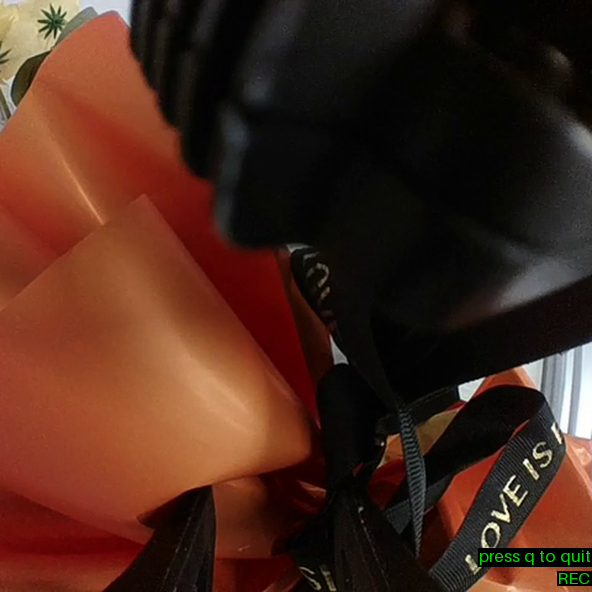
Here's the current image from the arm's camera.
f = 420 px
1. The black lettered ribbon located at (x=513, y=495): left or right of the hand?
right
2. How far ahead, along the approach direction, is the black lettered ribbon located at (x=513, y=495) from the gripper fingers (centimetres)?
0.9 centimetres
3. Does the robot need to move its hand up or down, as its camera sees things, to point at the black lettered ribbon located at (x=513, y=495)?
down
